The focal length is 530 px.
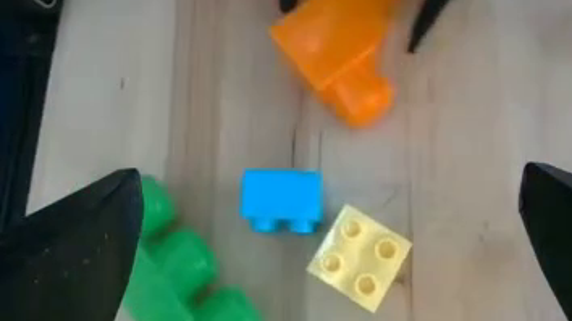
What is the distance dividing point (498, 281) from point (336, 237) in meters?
0.07

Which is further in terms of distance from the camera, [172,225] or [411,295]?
[172,225]

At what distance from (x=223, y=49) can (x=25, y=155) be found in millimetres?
115

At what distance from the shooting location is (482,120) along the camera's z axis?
23.9 centimetres

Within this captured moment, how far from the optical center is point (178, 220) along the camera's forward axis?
25.1cm

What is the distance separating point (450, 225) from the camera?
0.23 meters

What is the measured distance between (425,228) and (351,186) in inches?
1.47

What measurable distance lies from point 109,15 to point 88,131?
0.07 m

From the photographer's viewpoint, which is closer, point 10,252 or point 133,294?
point 10,252

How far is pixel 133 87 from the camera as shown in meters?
0.27

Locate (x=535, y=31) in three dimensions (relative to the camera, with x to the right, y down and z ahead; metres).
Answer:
(0.119, -0.062, 0.244)

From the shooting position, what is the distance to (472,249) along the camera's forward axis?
0.23 m

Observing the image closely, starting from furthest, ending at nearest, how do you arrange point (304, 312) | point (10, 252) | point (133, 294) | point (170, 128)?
point (170, 128) > point (304, 312) > point (133, 294) > point (10, 252)

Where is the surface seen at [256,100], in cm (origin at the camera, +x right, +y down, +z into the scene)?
(-1.5, -3.0, 25.8)

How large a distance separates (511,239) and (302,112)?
108mm

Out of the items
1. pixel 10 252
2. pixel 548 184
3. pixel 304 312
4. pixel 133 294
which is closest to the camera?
pixel 10 252

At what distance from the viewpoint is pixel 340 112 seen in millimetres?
236

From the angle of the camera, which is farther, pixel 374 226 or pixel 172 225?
pixel 172 225

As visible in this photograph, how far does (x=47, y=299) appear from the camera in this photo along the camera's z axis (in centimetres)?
7.5

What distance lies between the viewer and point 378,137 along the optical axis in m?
0.24

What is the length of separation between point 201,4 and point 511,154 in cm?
17.1

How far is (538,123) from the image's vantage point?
0.23 m

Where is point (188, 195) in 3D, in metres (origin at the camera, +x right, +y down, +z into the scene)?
(-0.046, 0.016, 0.253)
